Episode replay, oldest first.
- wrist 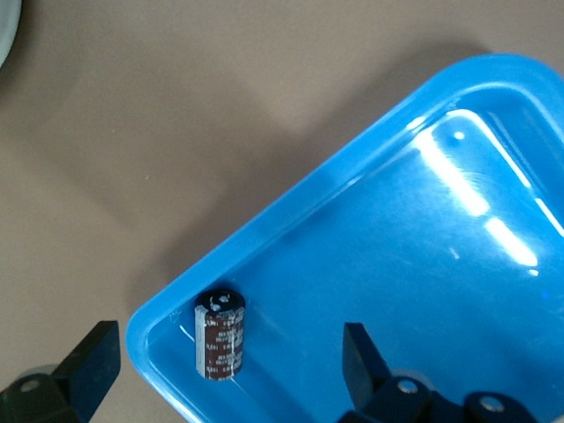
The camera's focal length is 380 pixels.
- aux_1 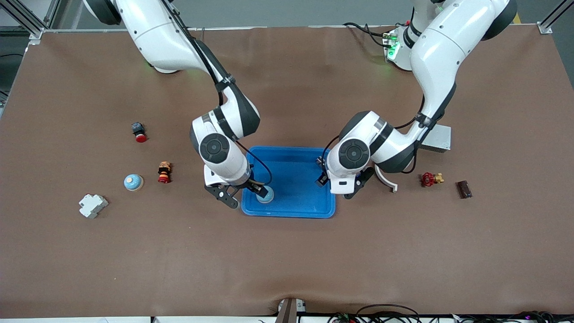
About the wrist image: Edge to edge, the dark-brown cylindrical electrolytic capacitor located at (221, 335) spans 28 mm.
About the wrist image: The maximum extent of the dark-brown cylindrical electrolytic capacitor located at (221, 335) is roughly 54 mm.
